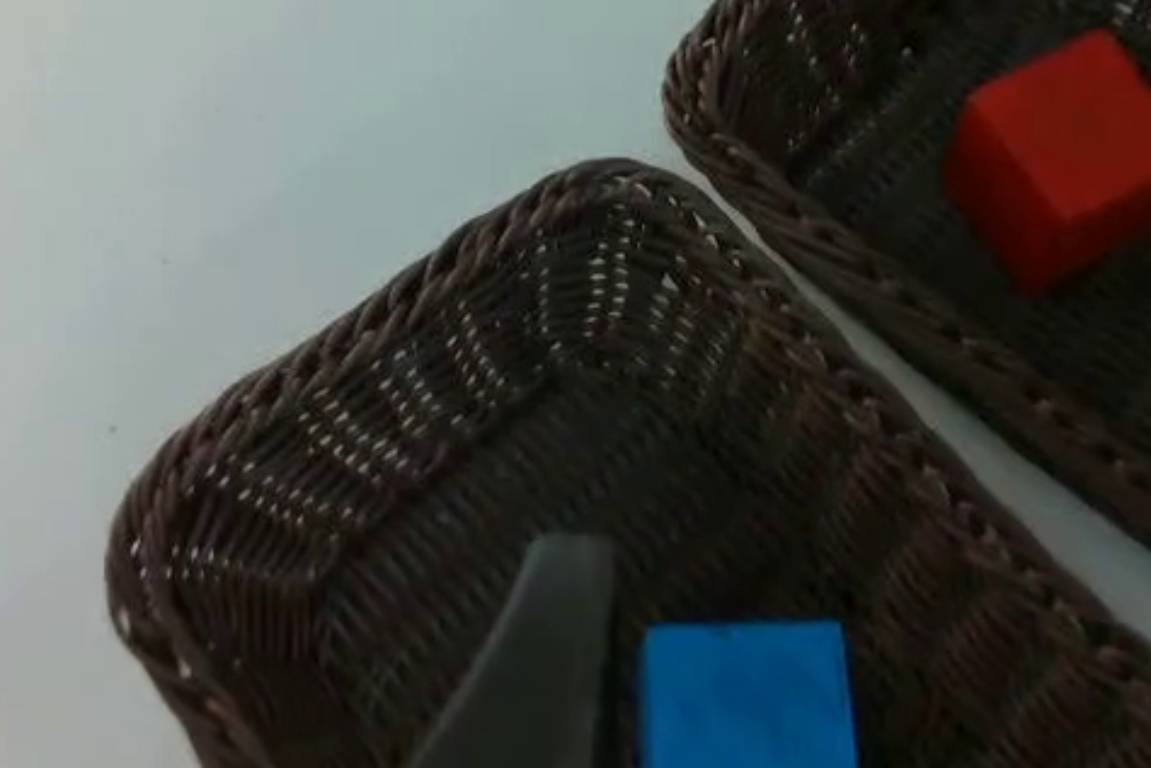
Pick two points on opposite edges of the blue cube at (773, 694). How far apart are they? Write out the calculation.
Physical size ≈ 5.1 cm
Endpoints: (640, 694), (851, 694)
Apparent size = 851 - 640 = 211 px
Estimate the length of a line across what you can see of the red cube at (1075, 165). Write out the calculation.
Physical size ≈ 6.5 cm
Endpoints: (1007, 74), (1130, 238)
Apparent size = √((1130 - 1007)² + (238 - 74)²) = 205 px
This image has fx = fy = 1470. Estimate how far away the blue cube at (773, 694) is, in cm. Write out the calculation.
Depth = focal length × physical size / apparent size = 1470 × 5.1 / 211 = 35.5 cm
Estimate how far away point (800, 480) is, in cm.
42.0
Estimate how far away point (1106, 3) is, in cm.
50.1
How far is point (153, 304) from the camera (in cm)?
47.5
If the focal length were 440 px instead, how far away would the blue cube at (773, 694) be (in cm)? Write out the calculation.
Depth = focal length × physical size / apparent size = 440 × 5.1 / 211 = 10.6 cm
